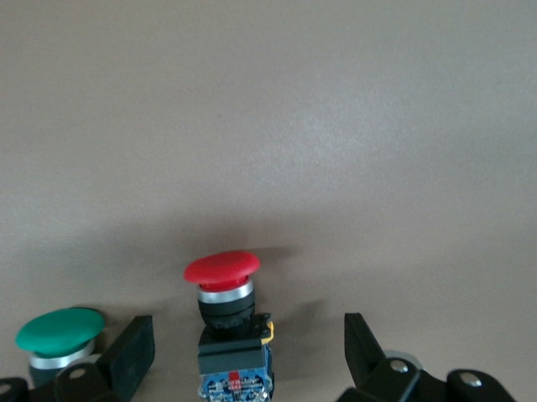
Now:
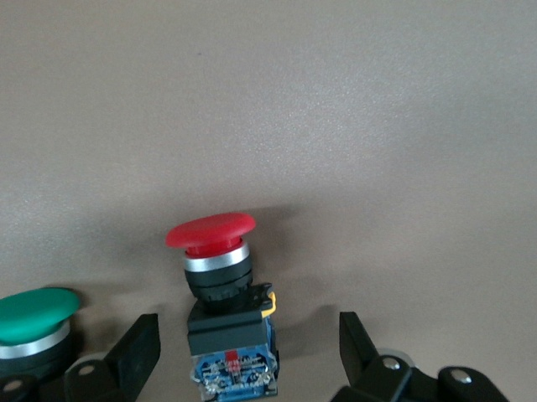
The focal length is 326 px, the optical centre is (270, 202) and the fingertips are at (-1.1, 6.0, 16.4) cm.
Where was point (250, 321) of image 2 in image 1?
[251, 347]
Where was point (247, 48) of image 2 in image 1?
[258, 114]
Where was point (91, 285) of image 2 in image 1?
[115, 307]
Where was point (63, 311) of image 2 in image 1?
[90, 330]
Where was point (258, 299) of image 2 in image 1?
[258, 328]
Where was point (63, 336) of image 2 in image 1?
[89, 351]
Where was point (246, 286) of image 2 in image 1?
[249, 316]
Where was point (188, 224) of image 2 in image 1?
[202, 260]
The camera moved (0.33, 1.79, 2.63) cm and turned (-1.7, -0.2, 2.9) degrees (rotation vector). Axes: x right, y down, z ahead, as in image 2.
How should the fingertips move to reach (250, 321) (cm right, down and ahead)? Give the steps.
Match in image 1: (251, 347)
Lens distortion: small, but the shift is too small to rely on once the turn is undone
Estimated depth: about 14.0 cm
Right of the camera = (x - centre x) * depth / focal length = (250 - 270) * 14.0 / 326 = -0.9 cm
Down from the camera = (y - centre y) * depth / focal length = (321 - 202) * 14.0 / 326 = 5.1 cm
Offset = (right, down, depth) - fingertips = (-0.9, 5.1, 14.0) - (-1.1, 6.0, 16.4) = (0.2, -0.9, -2.4) cm
Between the fingers? maybe
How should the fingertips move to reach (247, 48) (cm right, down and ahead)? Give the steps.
Match in image 1: (258, 114)
Lens distortion: small
Corrected for the turn = (258, 114) rotated by (1.7, 0.2, -2.9) degrees = (254, 104)
Disparity in y = 104 - 48 = 56 px
Pixels from centre = 104 - 202 = -98 px
Depth = (focal length * move down - pixels from centre * move ahead) / disparity = (326 * 1.79 - (-98) * 2.63) / 56 = (583.54 - (-257.74)) / 56 = 841.28 / 56 = 15.0 cm
Right of the camera = (x - centre x) * depth / focal length = (247 - 270) * 15.0 / 326 = -1.1 cm
Down from the camera = (y - centre y) * depth / focal length = (48 - 202) * 15.0 / 326 = -7.1 cm
Offset = (right, down, depth) - fingertips = (-1.1, -7.1, 15.0) - (-1.1, 6.0, 16.4) = (0.0, -13.1, -1.4) cm
Between the fingers? no
